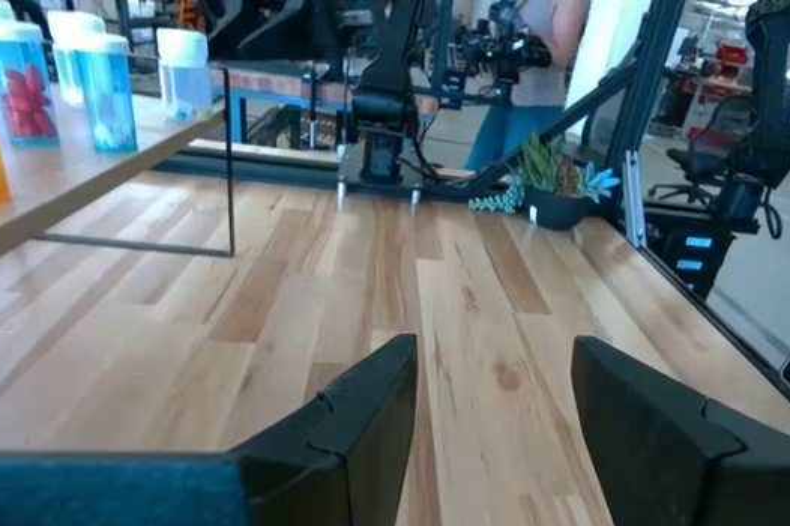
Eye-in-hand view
the cap @ column 180, row 44 relative to gripper: left 224 mm, up 95 mm and forward 307 mm
